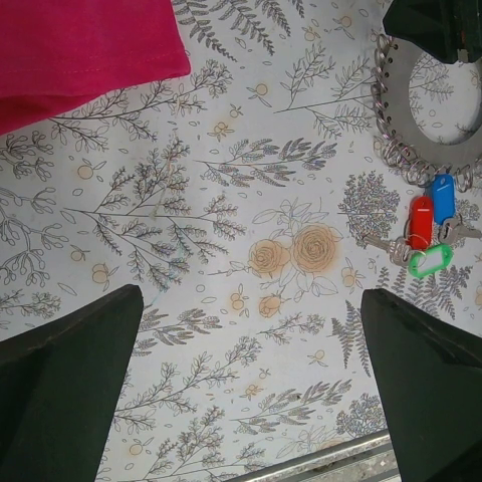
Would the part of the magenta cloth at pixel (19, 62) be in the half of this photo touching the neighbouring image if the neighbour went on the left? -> yes
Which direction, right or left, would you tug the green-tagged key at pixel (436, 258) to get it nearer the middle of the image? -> left
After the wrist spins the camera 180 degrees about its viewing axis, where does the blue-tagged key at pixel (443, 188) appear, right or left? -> left
